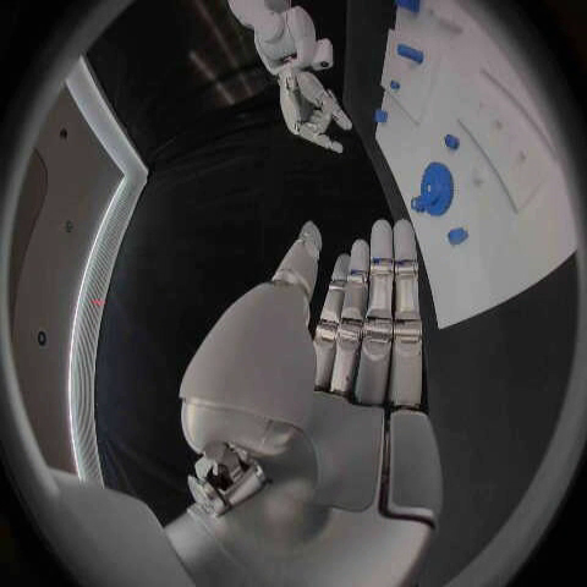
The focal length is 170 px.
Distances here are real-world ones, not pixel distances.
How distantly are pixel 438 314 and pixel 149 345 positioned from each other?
97.6 cm

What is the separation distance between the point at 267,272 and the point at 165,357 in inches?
21.11

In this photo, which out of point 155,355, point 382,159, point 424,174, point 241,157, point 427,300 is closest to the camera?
point 424,174

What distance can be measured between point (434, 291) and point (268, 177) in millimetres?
938

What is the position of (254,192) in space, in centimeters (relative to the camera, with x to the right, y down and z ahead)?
(-23.1, -44.8, 84.0)

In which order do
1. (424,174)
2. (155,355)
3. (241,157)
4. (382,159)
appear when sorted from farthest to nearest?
1. (241,157)
2. (155,355)
3. (382,159)
4. (424,174)

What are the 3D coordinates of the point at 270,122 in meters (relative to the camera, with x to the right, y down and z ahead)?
(-0.227, -1.196, 1.151)

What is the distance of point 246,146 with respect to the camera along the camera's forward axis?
1047 mm

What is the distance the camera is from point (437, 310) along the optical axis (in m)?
0.20

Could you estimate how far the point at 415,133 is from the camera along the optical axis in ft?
0.59

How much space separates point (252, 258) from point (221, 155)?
0.91 meters

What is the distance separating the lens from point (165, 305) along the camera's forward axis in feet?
2.11

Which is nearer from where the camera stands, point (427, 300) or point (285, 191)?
point (427, 300)

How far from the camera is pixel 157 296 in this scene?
0.66m

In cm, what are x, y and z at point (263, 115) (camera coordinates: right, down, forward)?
(-30.3, -129.9, 116.3)

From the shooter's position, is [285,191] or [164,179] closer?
[285,191]

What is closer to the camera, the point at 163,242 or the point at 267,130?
the point at 163,242

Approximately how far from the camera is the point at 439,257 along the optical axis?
18.4 cm

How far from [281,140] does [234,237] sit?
0.77m

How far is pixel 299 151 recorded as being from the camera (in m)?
0.96

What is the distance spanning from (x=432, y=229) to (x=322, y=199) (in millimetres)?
654

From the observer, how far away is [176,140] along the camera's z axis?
3.842 feet

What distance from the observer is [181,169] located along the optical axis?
3.488 feet
